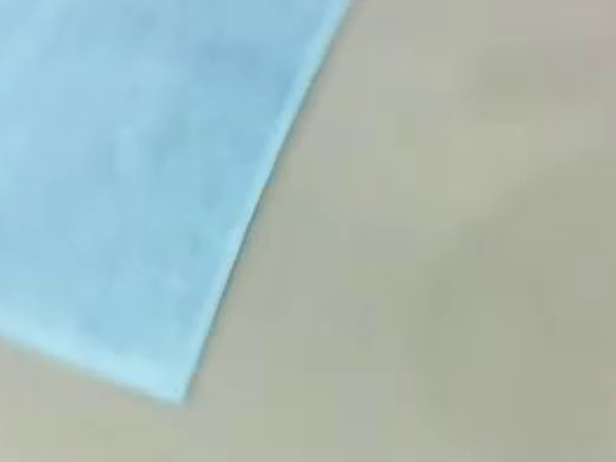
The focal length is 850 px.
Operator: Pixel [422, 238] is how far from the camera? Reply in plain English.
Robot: Pixel [422, 238] sits 45.4 cm from the camera.
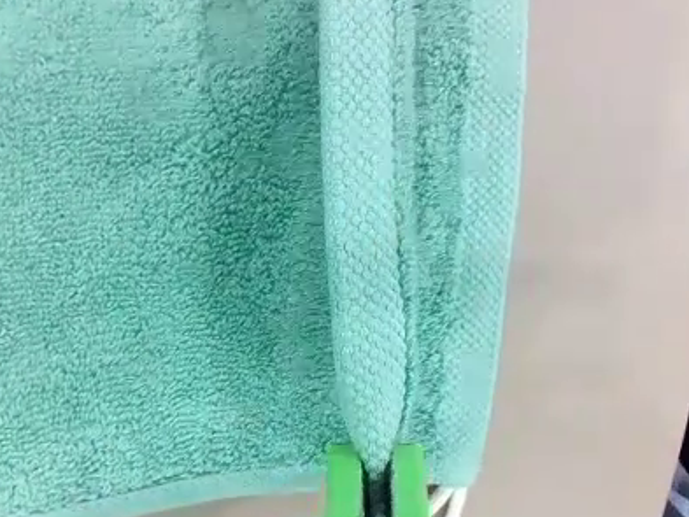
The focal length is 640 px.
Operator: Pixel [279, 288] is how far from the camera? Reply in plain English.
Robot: Pixel [279, 288] sits 16.4 cm from the camera.
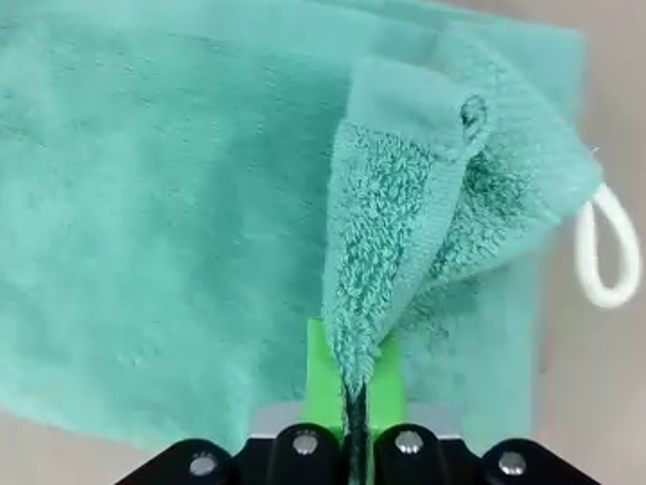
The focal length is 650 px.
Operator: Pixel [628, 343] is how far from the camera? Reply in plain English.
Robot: Pixel [628, 343] sits 23.5 cm from the camera.
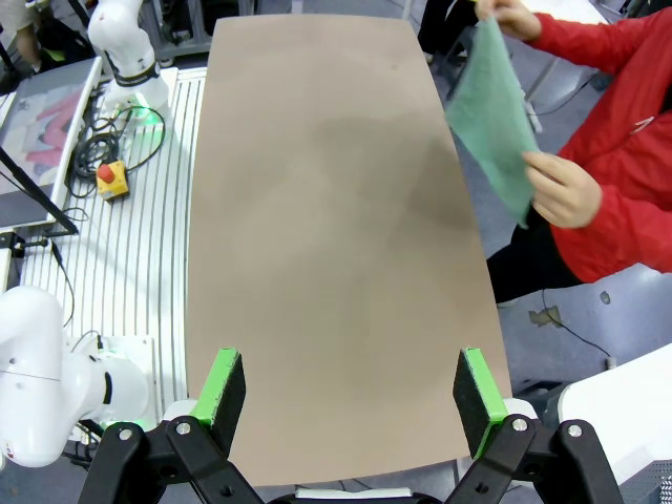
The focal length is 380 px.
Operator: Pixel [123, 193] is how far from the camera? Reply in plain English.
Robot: Pixel [123, 193] sits 85.3 cm from the camera.
